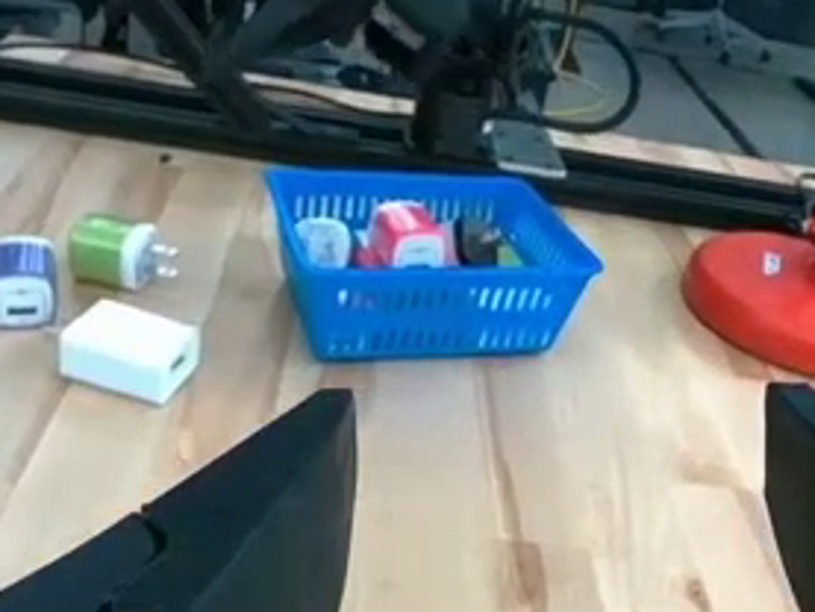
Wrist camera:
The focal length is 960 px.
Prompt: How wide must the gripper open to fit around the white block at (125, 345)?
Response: about 4 cm

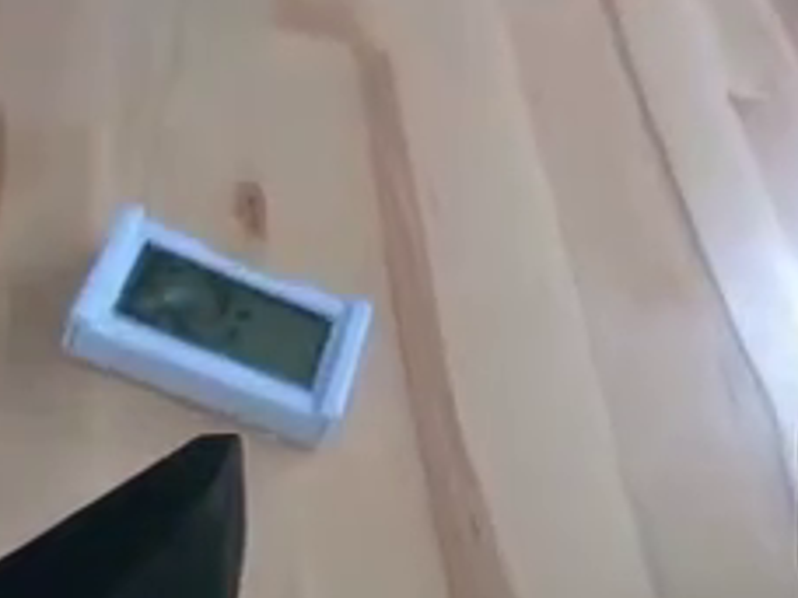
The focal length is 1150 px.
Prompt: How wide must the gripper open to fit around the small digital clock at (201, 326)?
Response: about 3 cm

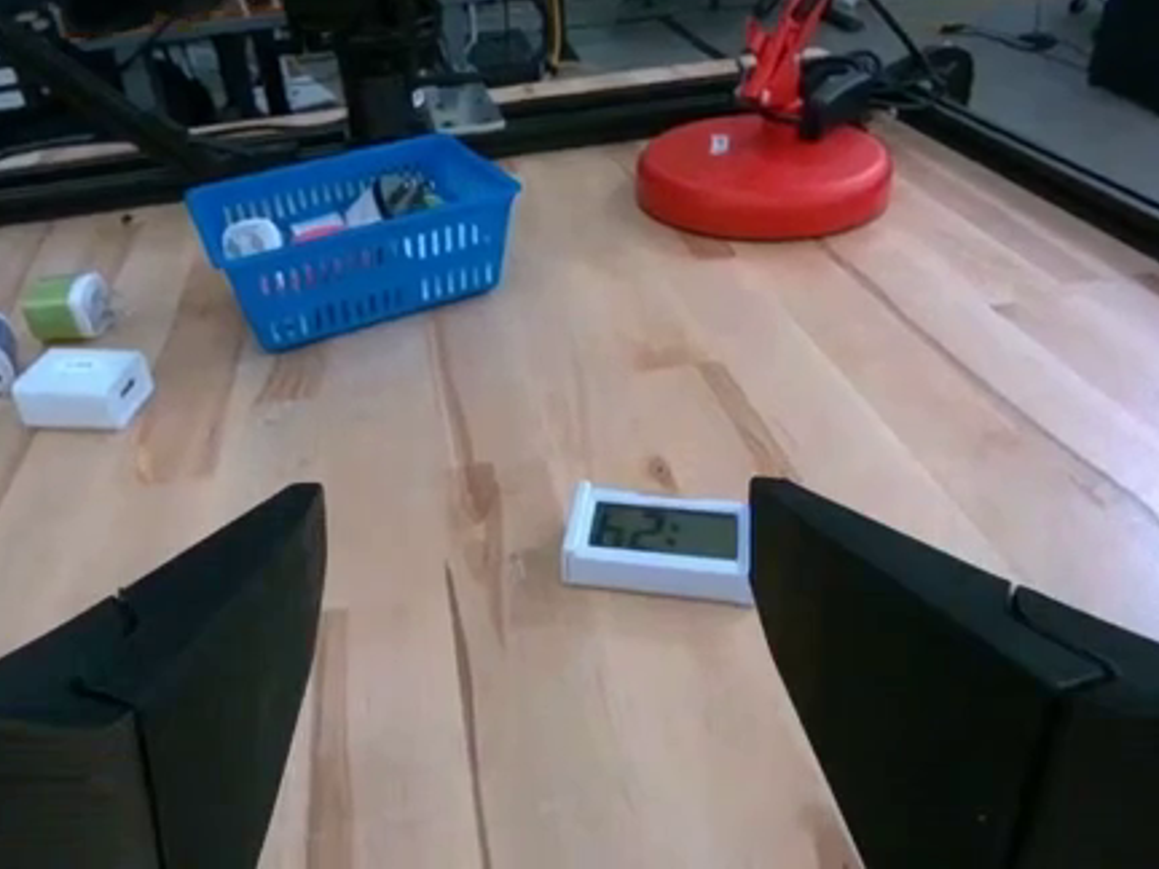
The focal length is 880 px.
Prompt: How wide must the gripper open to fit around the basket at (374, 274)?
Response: about 14 cm

